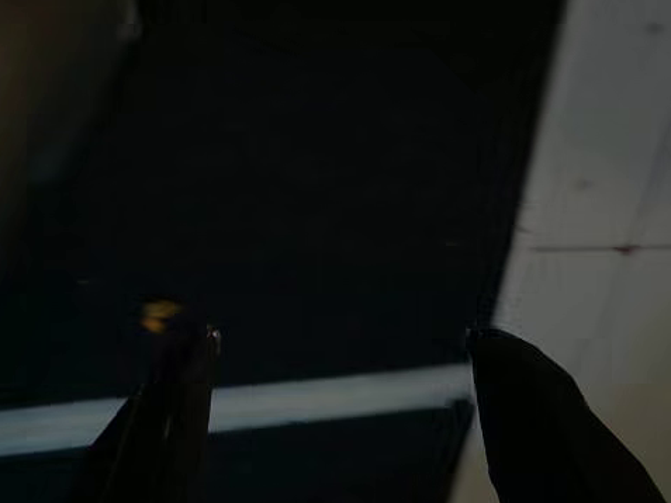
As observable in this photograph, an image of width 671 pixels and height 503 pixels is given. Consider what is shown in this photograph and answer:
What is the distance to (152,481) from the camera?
0.223 ft

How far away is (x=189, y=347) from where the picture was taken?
9.3 cm

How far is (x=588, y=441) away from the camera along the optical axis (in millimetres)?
76

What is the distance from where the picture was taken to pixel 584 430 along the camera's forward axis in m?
0.08

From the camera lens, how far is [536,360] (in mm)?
92
